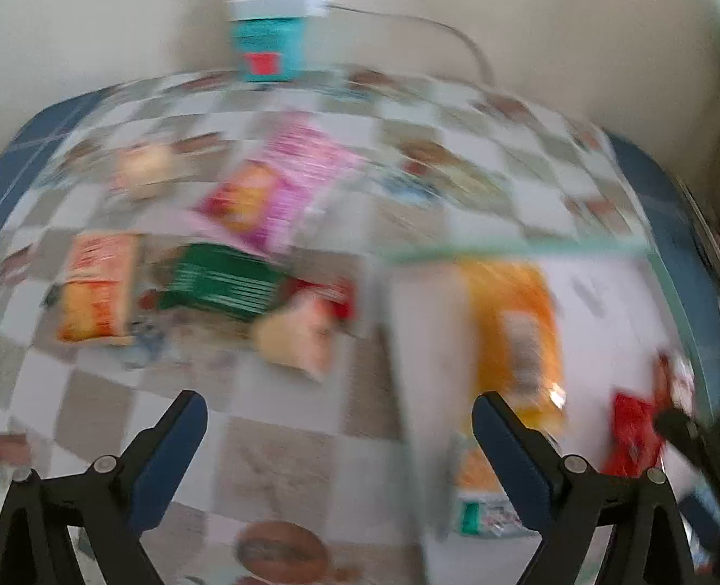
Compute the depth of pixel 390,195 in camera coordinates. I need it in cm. 26.5 centimetres
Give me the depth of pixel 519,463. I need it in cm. 7.5 centimetres
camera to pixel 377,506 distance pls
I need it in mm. 156 millimetres
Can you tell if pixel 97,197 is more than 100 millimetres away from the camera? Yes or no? yes
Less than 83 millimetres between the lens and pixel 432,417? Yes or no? no
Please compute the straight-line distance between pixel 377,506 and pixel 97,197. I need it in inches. 14.3 inches
